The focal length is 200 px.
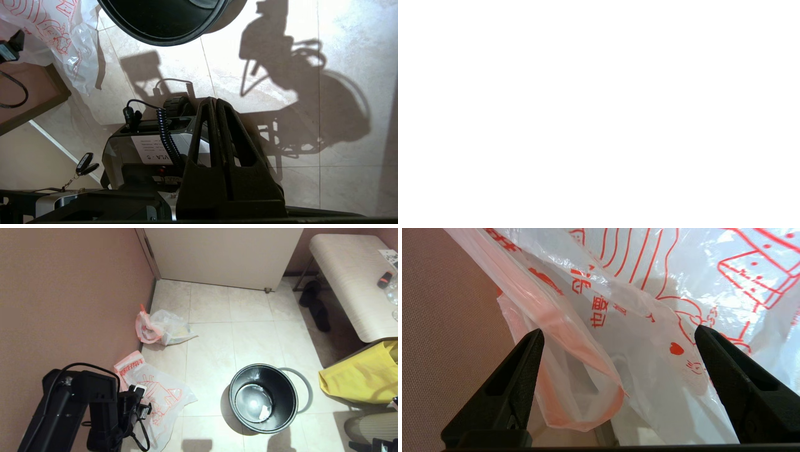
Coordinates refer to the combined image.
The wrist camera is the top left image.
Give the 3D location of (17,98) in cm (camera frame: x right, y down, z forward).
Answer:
(-60.6, -4.8, 67.3)

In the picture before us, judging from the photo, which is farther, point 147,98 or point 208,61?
point 147,98

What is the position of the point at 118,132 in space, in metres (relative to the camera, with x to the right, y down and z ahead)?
(-0.213, 0.054, 0.537)

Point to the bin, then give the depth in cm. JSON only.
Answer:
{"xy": [167, 21], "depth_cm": 42.0}

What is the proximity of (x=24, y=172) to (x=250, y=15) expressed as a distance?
3.761 ft

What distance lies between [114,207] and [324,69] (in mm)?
592

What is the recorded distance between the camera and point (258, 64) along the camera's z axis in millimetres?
579

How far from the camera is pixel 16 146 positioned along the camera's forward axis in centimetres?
91.5

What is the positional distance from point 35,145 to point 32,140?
0.025 meters

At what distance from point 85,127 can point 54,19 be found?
46.2 centimetres

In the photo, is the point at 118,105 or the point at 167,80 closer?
the point at 167,80

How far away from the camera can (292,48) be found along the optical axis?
0.534 m

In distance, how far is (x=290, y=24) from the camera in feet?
1.670

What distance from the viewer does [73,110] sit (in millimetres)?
881

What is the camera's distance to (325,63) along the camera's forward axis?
531 mm

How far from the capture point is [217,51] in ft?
1.939

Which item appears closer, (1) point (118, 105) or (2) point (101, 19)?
(2) point (101, 19)

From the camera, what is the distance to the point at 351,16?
46.7 centimetres
